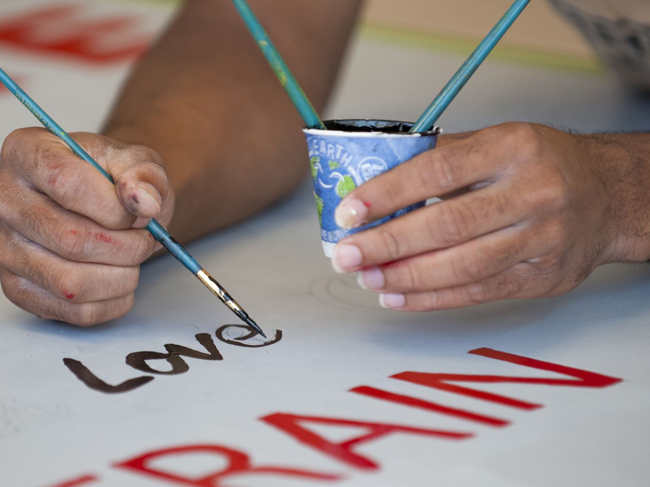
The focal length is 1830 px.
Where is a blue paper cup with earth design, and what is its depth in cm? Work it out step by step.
Pixel: (358, 164)
Opposite edges: (317, 206), (400, 121)
Size in the image = sqrt((400 - 317)^2 + (206 - 121)^2) = 119 px
Actual size: about 4.5 cm
Depth = focal length * actual size / size in the image = 1830 * 4.5 / 119 = 69.2 cm
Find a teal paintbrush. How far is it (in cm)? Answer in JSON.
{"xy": [92, 162], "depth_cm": 73.1}
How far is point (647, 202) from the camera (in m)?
0.77
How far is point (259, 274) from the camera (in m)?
0.85
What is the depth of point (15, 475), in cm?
66.3
